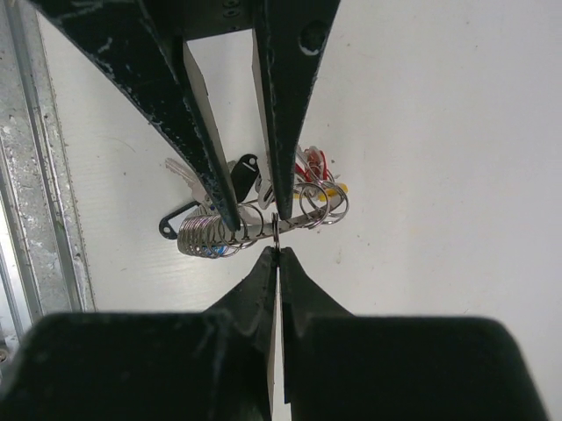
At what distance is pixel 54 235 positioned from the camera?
0.28 meters

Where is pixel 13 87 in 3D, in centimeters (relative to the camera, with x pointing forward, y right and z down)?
(25.2, -20.0, -9.4)

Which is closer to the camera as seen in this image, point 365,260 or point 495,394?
point 495,394

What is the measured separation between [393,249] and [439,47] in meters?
0.22

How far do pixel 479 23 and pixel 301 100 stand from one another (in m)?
0.38

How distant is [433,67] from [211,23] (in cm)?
31.2

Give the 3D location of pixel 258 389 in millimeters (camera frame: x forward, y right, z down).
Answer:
(60, -4, 31)

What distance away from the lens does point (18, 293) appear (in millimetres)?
279

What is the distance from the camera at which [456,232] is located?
409mm

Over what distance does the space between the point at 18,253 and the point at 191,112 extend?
26.4 cm

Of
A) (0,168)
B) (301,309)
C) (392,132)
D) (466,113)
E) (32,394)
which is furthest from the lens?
(466,113)

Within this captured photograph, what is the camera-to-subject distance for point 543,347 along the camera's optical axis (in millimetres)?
506

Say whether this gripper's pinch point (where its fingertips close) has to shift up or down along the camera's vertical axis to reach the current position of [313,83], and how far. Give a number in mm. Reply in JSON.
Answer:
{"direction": "up", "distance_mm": 55}

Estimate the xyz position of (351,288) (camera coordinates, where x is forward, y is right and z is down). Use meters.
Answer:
(0.377, 0.076, 0.083)

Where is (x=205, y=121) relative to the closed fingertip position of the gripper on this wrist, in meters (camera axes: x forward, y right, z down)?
(-0.043, -0.022, -0.046)

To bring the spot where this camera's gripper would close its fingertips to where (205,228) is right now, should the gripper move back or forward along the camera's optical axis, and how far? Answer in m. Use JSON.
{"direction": "forward", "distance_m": 0.018}

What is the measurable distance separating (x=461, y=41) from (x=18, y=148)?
42.9 centimetres

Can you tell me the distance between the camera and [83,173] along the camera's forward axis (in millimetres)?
274

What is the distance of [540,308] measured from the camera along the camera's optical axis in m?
0.49

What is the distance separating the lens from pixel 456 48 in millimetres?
361

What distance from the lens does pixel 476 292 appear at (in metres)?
0.44

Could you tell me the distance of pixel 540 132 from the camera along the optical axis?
1.386 feet

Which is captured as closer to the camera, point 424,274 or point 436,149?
point 436,149

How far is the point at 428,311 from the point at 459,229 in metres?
0.11

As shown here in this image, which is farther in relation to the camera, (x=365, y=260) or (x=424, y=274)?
(x=424, y=274)

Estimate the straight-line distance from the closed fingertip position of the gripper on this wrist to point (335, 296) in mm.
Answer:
242

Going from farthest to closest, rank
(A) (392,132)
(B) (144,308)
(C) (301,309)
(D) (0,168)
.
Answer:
(A) (392,132), (B) (144,308), (D) (0,168), (C) (301,309)
